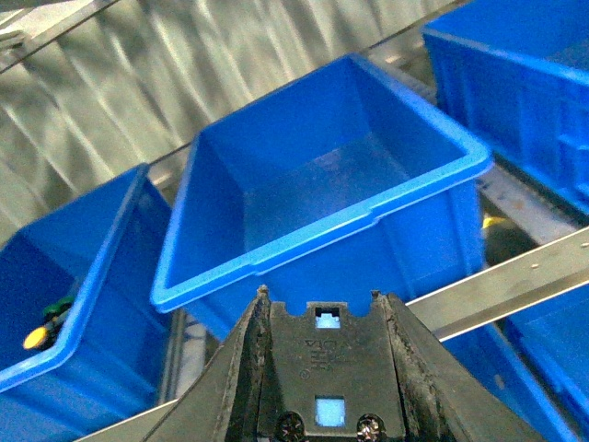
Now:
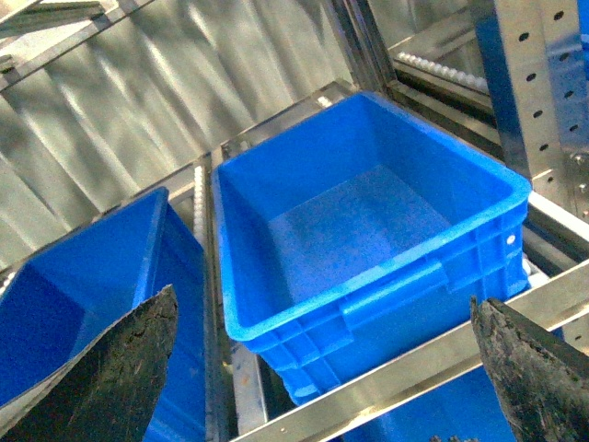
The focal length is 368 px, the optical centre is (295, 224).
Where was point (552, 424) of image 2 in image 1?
on the gripper
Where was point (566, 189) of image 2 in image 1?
out of view
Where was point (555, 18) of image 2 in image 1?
out of view
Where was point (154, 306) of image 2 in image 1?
on the gripper
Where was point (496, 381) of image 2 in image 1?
on the gripper
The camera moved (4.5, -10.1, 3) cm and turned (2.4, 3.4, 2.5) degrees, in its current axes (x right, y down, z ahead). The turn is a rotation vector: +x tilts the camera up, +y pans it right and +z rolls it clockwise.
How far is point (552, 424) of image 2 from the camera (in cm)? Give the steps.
Same point in image 1: it moves with the camera, so can't triangulate
Depth ≈ 7.4 cm
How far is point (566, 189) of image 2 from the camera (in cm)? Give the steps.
Same point in image 1: out of view, so can't triangulate
Depth ≈ 53.4 cm
